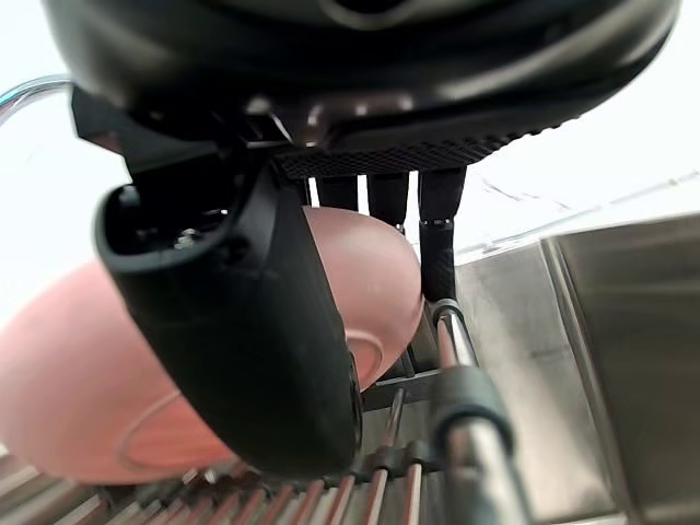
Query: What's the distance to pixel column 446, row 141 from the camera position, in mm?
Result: 63 mm
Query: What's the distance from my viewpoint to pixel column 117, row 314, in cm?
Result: 8.4 cm
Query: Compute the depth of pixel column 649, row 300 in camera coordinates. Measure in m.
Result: 0.183 m
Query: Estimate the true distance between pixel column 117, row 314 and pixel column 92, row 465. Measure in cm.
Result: 4.8 cm
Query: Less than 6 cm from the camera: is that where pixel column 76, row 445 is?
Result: No
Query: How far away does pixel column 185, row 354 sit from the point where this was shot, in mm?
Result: 50 mm
